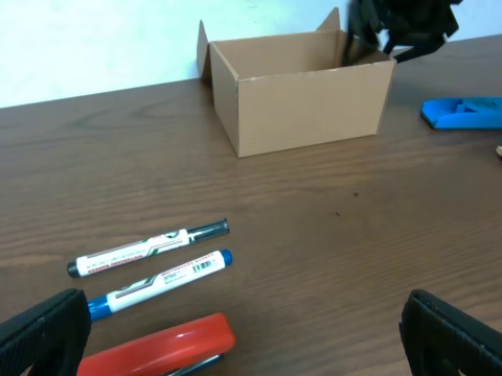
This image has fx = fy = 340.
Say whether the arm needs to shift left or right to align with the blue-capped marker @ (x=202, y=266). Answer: left
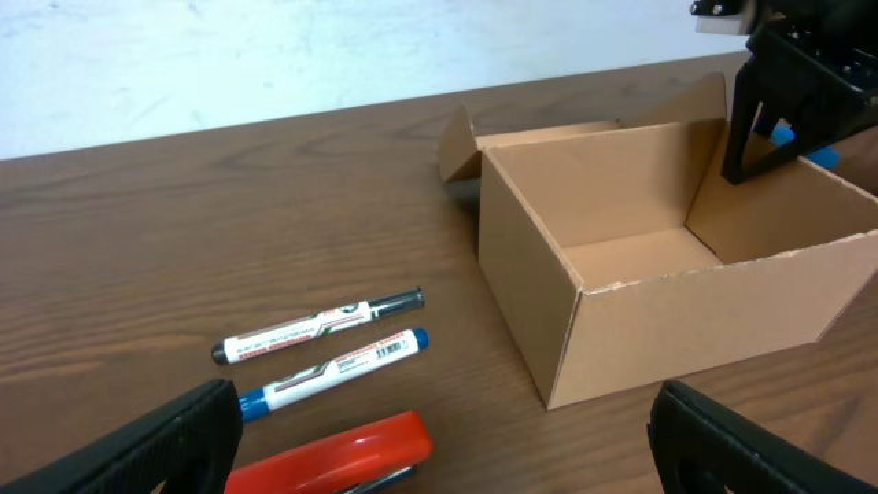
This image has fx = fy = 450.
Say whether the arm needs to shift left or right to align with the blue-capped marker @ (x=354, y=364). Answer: left
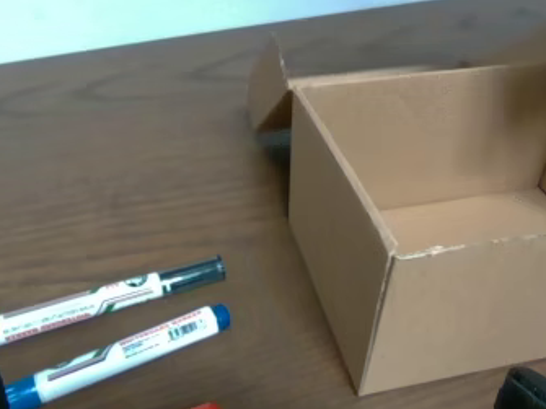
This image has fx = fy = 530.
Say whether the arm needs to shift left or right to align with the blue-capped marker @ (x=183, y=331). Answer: left
